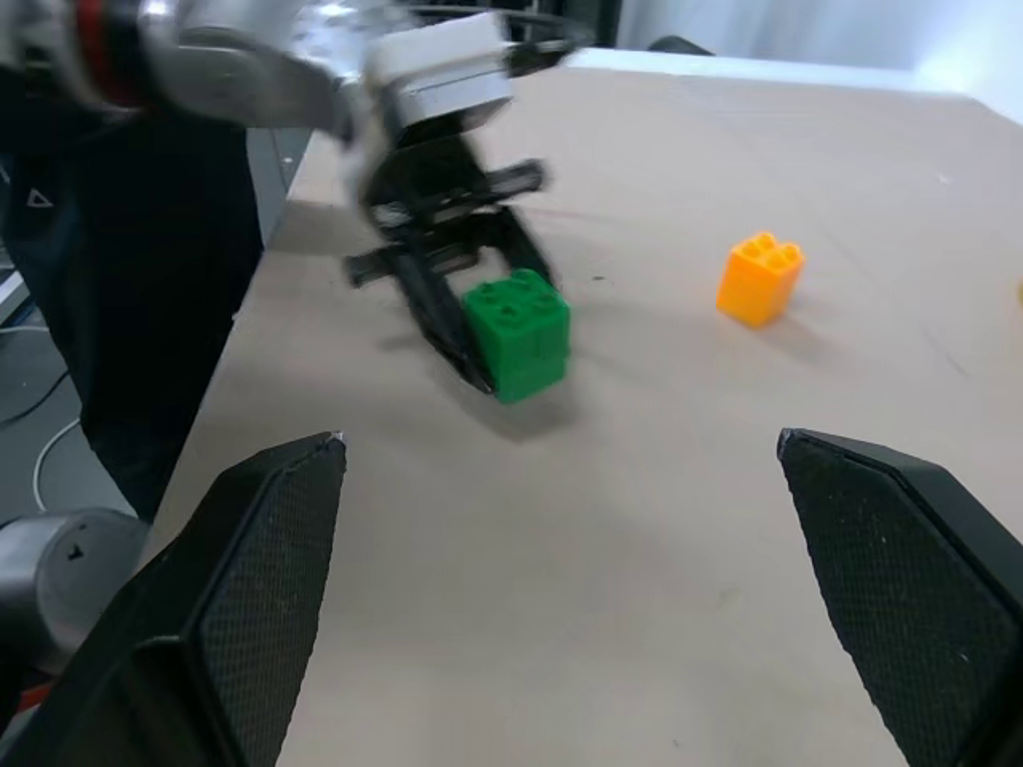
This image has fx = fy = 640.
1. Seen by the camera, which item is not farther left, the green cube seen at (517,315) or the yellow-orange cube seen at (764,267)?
The yellow-orange cube
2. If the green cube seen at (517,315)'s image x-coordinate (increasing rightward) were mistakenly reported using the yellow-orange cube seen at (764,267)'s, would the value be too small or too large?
Too large
